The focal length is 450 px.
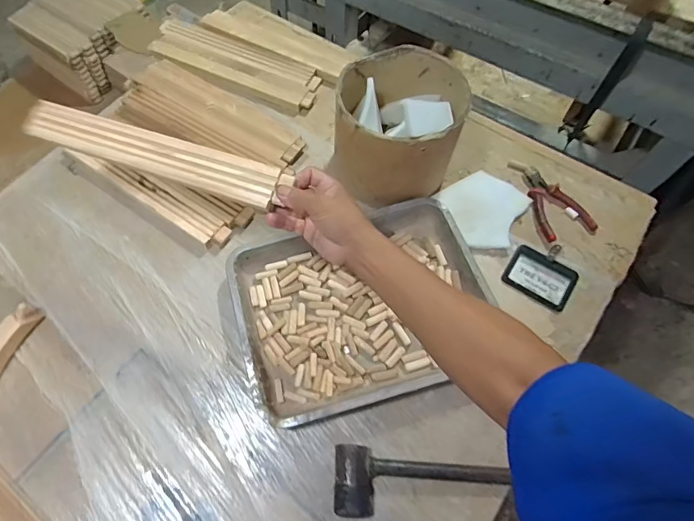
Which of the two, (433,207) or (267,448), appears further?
(433,207)

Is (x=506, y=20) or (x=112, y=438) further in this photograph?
(x=506, y=20)

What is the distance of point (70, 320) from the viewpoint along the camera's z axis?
2.372ft

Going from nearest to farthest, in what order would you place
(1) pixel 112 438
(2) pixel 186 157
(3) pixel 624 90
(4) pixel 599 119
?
(2) pixel 186 157, (1) pixel 112 438, (3) pixel 624 90, (4) pixel 599 119

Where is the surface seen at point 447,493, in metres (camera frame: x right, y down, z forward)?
(0.132, 0.313, 0.663)

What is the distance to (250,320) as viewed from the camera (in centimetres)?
73.1

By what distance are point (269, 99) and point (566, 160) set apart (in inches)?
23.67

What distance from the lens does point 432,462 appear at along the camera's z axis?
675 millimetres

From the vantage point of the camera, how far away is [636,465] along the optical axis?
265 mm

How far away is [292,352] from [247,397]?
0.10m

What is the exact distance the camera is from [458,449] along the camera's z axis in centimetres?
68.2

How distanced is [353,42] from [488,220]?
0.92 meters

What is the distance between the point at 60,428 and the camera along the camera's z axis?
661 millimetres

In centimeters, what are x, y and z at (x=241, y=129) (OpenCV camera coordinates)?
(-20.8, -25.8, 85.6)

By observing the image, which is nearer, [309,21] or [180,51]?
[180,51]

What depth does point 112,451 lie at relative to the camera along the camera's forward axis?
0.65 m

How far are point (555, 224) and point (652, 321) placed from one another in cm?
101.1

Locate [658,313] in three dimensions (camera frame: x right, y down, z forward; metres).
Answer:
(0.990, 0.162, 1.614)

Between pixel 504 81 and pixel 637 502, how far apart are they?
58.41 inches

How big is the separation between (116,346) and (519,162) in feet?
2.61

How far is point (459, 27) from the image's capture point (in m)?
1.15

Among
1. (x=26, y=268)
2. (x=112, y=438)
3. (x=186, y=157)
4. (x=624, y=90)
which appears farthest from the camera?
(x=624, y=90)

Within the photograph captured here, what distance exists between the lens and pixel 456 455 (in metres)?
0.68
